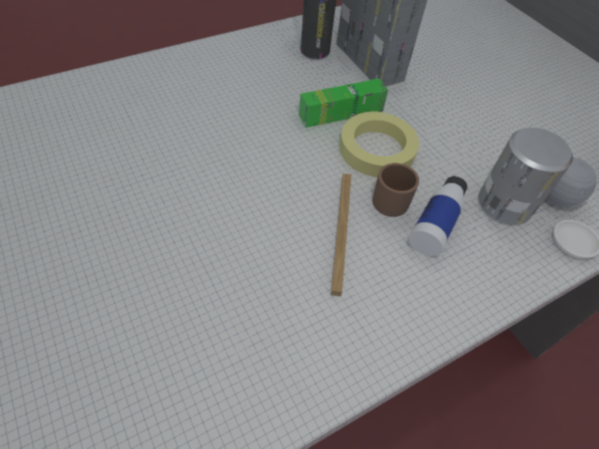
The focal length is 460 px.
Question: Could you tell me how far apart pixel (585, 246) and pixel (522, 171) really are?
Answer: Around 15 cm.

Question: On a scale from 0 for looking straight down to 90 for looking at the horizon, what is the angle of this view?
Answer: Around 37°.

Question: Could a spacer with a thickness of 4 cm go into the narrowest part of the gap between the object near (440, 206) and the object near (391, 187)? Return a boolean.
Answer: False

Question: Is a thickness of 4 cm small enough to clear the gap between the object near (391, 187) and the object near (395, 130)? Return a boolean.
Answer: False

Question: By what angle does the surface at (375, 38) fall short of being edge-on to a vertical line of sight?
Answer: Around 0°.

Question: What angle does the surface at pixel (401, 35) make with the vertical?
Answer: Around 0°.

